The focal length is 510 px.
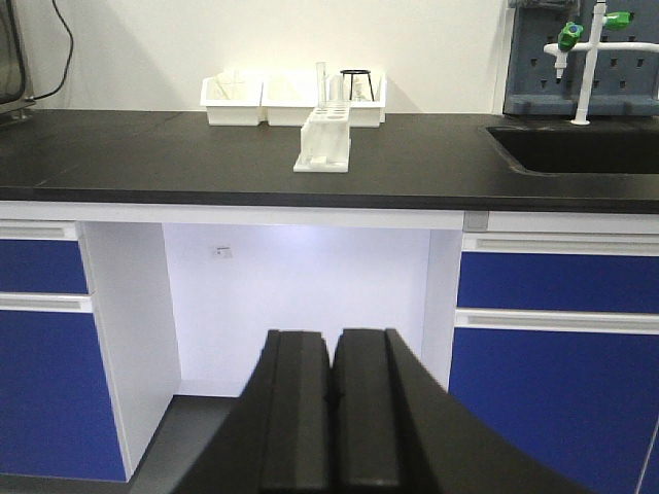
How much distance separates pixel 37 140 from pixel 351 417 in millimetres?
1298

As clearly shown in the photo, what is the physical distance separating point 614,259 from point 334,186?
0.469 meters

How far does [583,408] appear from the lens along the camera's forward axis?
933 millimetres

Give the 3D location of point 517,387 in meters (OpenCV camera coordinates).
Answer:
(0.340, 0.287, 0.929)

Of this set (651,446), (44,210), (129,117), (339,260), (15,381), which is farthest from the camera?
(129,117)

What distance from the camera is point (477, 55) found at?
1.406 metres

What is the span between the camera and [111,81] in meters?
1.517

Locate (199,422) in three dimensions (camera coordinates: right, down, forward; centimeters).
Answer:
(-34.8, 52.0, 137.5)

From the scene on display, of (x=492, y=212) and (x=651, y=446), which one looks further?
(x=651, y=446)

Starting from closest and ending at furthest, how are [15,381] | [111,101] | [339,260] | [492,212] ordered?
[492,212], [15,381], [339,260], [111,101]

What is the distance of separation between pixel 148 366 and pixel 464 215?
2.719ft

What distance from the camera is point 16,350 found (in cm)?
99.6

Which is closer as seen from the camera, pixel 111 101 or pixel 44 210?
pixel 44 210

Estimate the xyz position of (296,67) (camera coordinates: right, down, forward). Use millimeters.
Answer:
(-95, -461, 1458)

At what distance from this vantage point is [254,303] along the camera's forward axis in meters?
1.319

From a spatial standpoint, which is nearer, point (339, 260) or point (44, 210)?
point (44, 210)

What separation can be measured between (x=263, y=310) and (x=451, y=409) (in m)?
1.268

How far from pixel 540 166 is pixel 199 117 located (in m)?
0.913

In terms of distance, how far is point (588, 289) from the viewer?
856mm

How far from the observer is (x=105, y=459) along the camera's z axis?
42.96 inches

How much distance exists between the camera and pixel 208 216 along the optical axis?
847mm

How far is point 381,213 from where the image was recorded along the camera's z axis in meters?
0.820
